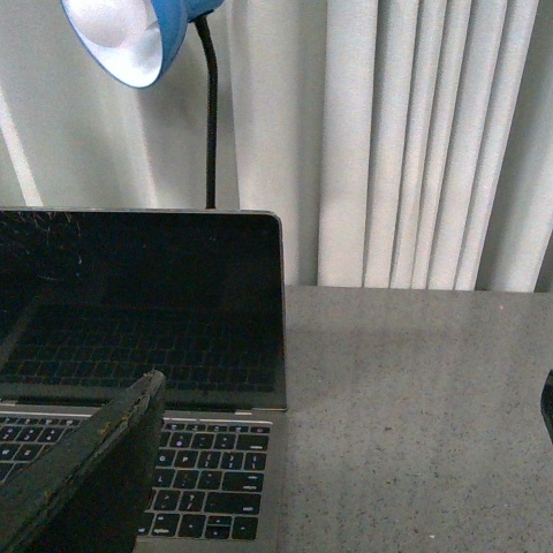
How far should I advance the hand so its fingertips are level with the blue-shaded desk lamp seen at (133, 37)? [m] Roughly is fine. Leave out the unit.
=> 0.34
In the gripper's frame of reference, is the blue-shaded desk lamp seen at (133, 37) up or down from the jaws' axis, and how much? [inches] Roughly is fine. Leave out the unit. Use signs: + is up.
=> 2
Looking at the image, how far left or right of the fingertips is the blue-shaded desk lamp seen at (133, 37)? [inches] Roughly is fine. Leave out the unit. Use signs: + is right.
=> -6
